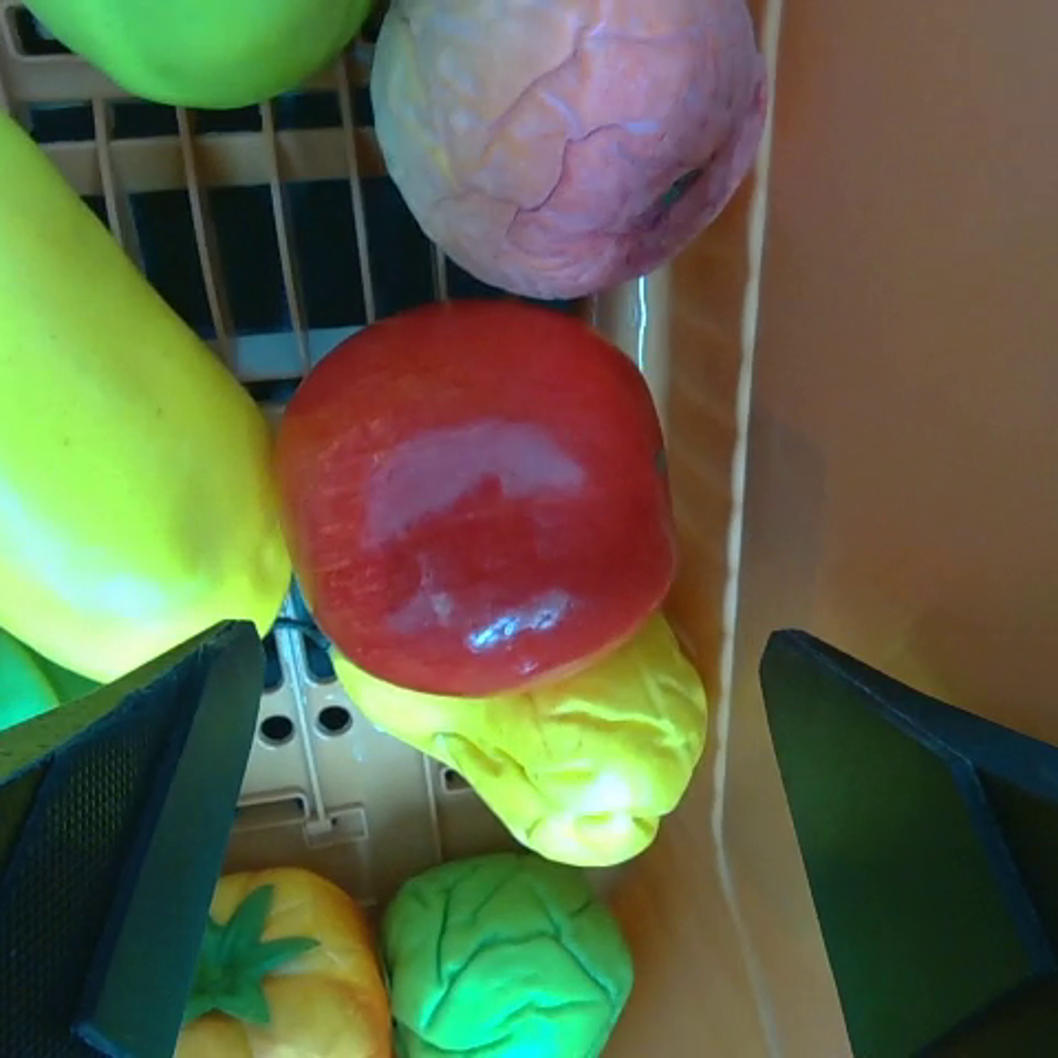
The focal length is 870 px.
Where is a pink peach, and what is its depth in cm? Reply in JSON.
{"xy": [563, 133], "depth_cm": 12.7}
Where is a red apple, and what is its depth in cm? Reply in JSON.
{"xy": [474, 497], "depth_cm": 14.6}
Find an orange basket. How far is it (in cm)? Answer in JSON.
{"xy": [970, 331], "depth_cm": 11.6}
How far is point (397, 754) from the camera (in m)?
0.252
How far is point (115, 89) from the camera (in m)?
0.166
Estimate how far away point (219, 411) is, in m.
0.157
